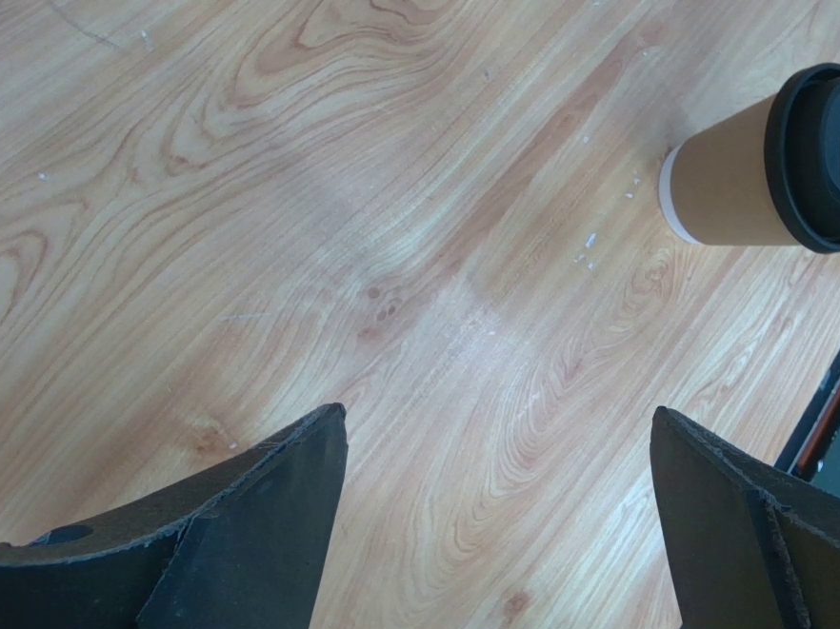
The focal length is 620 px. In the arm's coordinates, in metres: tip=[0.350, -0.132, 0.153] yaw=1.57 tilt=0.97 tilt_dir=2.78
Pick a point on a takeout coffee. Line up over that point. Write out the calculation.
Takeout coffee: at (742, 164)
Spot straight below the gripper: (351, 391)
Error right in the image: about 0.171 m
Error up in the image: about 0.110 m
Image right, in the arm's axes = (cos(yaw), sin(yaw)) = (cos(1.57), sin(1.57)) = (0.001, 1.000)
Image up, in the arm's axes = (-sin(yaw), cos(yaw)) = (-1.000, 0.001)
Move = error right * image right + error up * image up = 0.171 * (0.001, 1.000) + 0.110 * (-1.000, 0.001) = (-0.110, 0.171) m
Goal = tip + move = (0.350, -0.132) + (-0.110, 0.171) = (0.240, 0.039) m
Length of the move = sqrt((-0.110)^2 + 0.171^2) = 0.203 m
Lined up to begin with (within 0.02 m)? 0.203 >= 0.02, so no
